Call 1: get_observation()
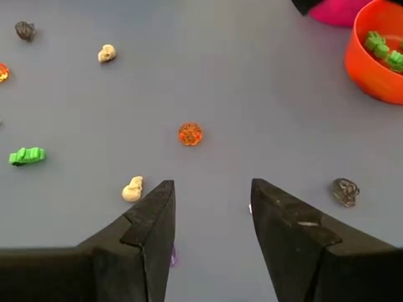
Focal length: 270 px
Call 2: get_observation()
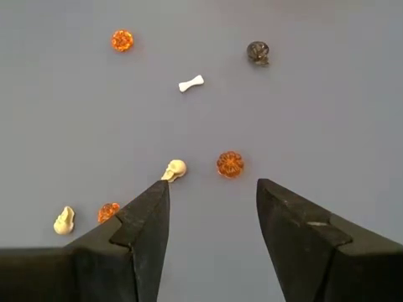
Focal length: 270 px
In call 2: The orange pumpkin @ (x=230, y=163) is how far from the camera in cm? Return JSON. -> {"result_cm": 24}
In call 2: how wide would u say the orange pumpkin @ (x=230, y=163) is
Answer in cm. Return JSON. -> {"result_cm": 2}
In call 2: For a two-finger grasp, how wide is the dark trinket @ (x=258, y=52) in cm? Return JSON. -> {"result_cm": 2}
